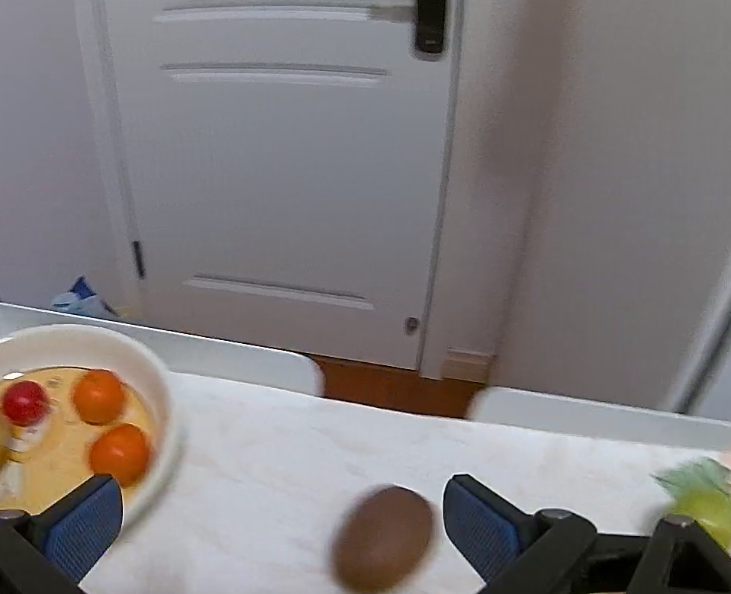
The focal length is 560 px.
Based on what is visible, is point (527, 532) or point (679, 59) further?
point (679, 59)

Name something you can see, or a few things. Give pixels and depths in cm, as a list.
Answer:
- door (285, 108): 115.6 cm

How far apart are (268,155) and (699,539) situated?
4.023 ft

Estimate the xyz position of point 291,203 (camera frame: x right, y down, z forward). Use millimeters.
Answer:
(-164, -216, 1284)

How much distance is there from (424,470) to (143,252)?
126.6 cm

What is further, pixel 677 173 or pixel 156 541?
pixel 677 173

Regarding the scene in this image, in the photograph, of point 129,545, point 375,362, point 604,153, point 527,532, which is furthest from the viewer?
point 375,362

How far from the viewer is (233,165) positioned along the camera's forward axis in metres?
1.248

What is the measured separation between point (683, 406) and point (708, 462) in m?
0.096

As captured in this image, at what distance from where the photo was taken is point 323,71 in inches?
43.20

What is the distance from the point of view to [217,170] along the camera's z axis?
1.260 metres

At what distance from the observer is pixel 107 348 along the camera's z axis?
36.9cm

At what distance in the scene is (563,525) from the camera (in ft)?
0.288

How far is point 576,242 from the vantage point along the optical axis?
2.648 ft

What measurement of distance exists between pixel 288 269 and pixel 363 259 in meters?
0.192

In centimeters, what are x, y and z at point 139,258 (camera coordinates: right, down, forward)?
(-59.9, -11.0, 143.6)

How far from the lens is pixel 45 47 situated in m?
0.975

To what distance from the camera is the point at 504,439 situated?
1.184ft
